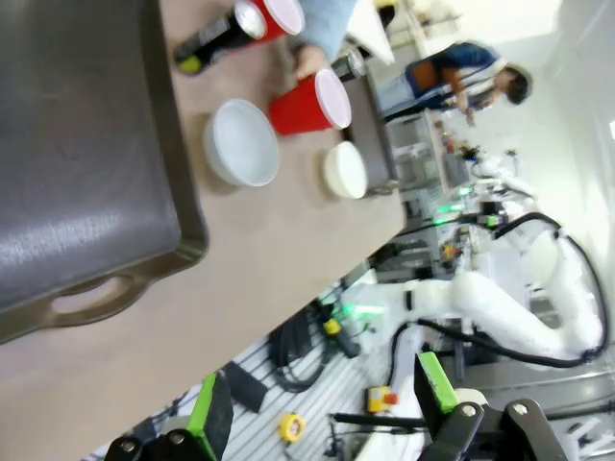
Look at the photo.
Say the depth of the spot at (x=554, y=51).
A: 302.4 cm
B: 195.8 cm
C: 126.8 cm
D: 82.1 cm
A
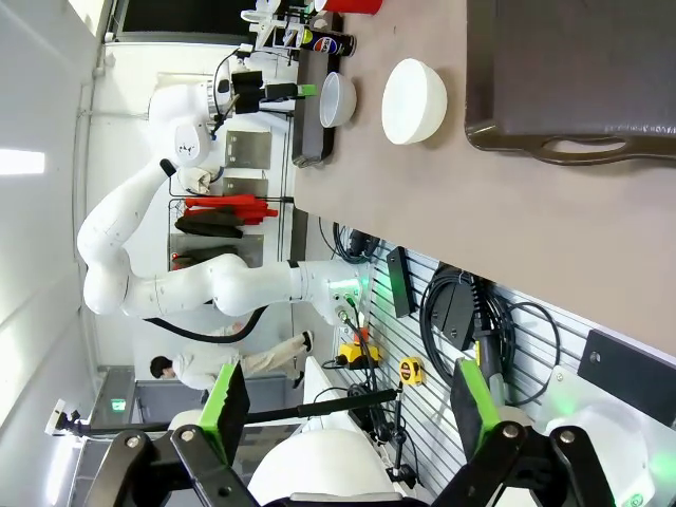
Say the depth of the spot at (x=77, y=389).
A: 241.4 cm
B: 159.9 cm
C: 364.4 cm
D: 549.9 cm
C
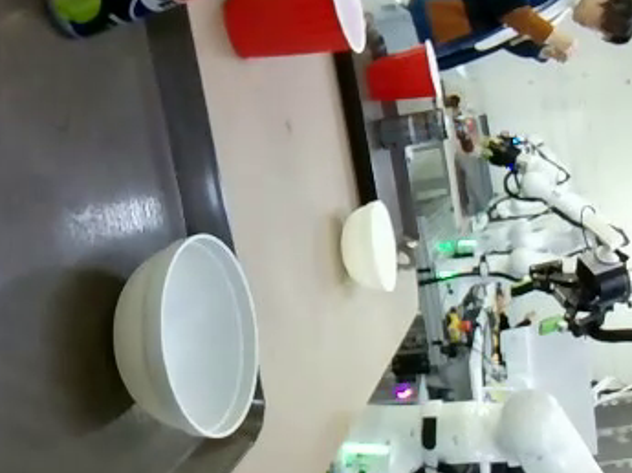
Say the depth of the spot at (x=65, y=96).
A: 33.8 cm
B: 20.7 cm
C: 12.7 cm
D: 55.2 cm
A
